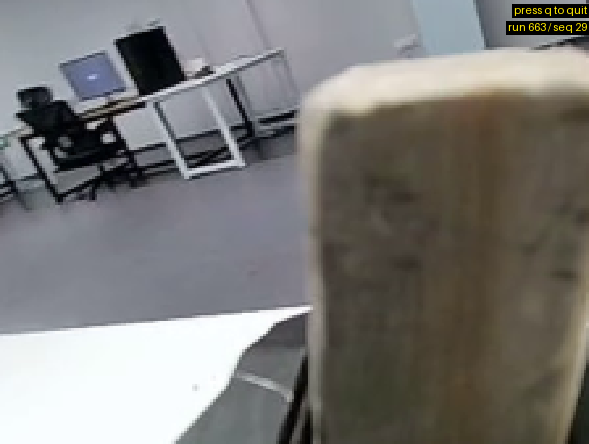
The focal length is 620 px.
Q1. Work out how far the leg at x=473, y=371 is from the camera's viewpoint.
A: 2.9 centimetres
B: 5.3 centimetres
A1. B

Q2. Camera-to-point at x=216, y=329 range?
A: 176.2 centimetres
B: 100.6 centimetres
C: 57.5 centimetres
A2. C

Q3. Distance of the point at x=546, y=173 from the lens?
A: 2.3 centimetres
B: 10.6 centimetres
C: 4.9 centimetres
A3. C

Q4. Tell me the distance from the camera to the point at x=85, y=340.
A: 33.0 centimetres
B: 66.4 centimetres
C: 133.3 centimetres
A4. B

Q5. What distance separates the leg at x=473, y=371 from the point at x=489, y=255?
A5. 1.1 centimetres

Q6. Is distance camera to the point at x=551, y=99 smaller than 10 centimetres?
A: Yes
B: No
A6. A

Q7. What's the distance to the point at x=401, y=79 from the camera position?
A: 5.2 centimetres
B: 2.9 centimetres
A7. A

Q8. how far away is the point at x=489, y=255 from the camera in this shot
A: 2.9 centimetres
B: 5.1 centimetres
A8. B

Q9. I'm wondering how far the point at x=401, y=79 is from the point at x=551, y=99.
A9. 1.2 centimetres

